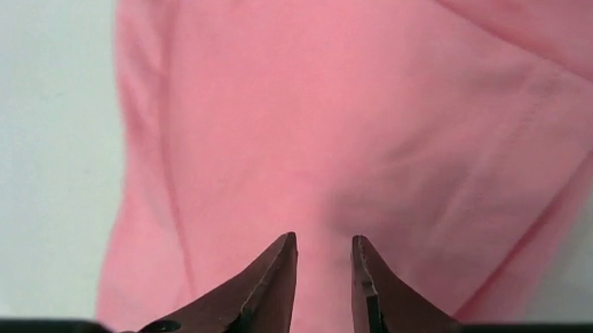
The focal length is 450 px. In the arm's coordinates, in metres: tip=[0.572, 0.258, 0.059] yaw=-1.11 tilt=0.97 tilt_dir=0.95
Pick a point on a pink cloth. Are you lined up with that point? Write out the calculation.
Pink cloth: pixel (419, 84)
Spot straight below the gripper: (365, 234)
Offset right in the image ~ 0.022 m
Offset up in the image ~ 0.054 m
Image right, in the arm's axes = (cos(yaw), sin(yaw)) = (cos(-1.11), sin(-1.11)) = (0.445, -0.896)
Image up, in the arm's axes = (-sin(yaw), cos(yaw)) = (0.896, 0.445)
Move = offset right * image right + offset up * image up = 0.022 * (0.445, -0.896) + 0.054 * (0.896, 0.445) = (0.058, 0.004) m
Target = tip + move = (0.572, 0.258) + (0.058, 0.004) = (0.630, 0.262) m
Length of the move = sqrt(0.058**2 + 0.004**2) = 0.058 m
Lined up (within 0.02 m)? 0.058 >= 0.02, so no
